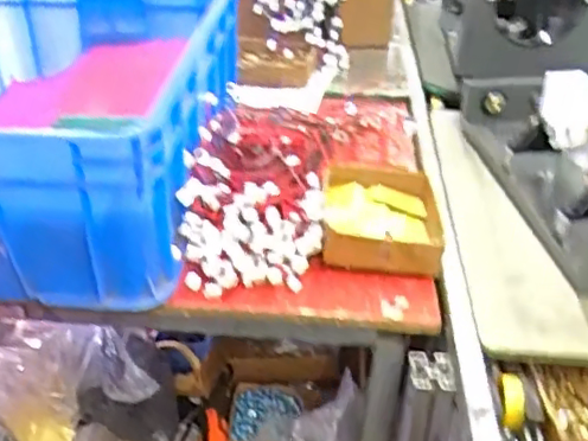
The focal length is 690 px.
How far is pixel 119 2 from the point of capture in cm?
111.8

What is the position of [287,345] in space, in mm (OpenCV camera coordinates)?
(-12, 208, 1134)

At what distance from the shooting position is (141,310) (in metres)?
0.710

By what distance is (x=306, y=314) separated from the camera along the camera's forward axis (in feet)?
2.348

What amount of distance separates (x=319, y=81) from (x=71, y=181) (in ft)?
2.336

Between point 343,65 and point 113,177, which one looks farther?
point 343,65

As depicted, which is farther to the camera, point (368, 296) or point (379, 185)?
point (379, 185)

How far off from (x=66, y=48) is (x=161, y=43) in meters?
0.183

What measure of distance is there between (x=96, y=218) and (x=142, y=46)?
531 mm

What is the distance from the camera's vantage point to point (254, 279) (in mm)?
755

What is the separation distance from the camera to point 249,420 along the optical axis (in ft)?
3.432

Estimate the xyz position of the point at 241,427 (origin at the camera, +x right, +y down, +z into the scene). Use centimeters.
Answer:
(-8.1, 31.4, 102.8)

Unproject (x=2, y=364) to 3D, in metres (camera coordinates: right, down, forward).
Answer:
(-0.369, 0.183, 0.856)

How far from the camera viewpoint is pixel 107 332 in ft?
2.818

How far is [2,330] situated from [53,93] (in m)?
0.421

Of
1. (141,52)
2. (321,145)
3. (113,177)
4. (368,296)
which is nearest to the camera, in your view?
(113,177)

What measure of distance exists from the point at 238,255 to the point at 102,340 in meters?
0.247

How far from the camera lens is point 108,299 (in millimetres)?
693

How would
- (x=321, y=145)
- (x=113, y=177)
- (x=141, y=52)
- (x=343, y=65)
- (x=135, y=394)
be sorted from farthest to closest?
1. (x=343, y=65)
2. (x=141, y=52)
3. (x=321, y=145)
4. (x=135, y=394)
5. (x=113, y=177)

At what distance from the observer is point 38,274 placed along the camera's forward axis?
0.688 m

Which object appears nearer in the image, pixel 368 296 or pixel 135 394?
pixel 368 296

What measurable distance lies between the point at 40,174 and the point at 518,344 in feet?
1.565

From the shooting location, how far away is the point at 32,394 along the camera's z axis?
890 mm
